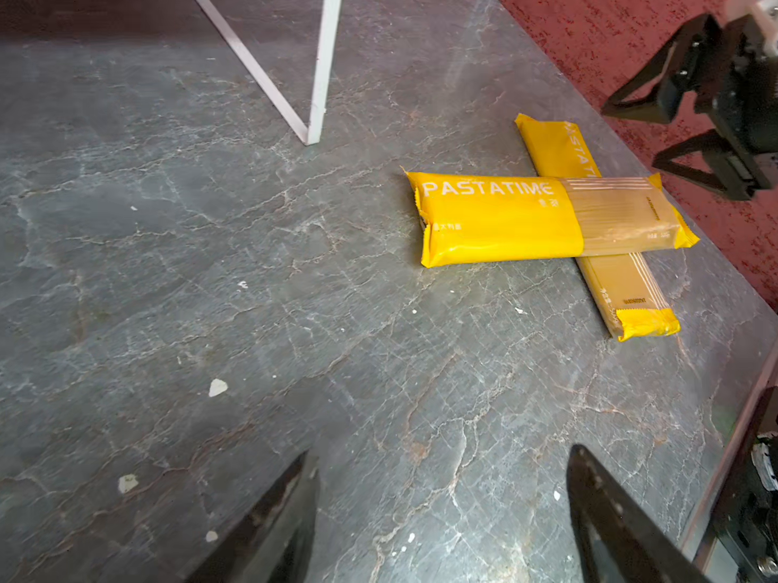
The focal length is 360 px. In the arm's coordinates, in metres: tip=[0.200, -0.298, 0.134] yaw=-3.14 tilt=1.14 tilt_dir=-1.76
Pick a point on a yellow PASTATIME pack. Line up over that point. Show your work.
Yellow PASTATIME pack: at (491, 219)
Going straight down, the gripper lands at: (347, 507)
Offset right in the image ≈ 0.084 m
Offset up in the image ≈ 0.190 m
Image right, in the arm's axes = (cos(yaw), sin(yaw)) = (cos(-3.14), sin(-3.14)) = (-1.000, -0.002)
Image up, in the arm's axes = (-sin(yaw), cos(yaw)) = (0.002, -1.000)
Move = offset right × image right + offset up × image up = 0.084 × (-1.000, -0.002) + 0.190 × (0.002, -1.000) = (-0.084, -0.190) m
New position = tip + move = (0.200, -0.298) + (-0.084, -0.190) = (0.116, -0.488) m
Length of the move = √((-0.084)² + (-0.190)²) = 0.208 m
Lined up already (within 0.02 m)? 0.208 ≥ 0.02, so no
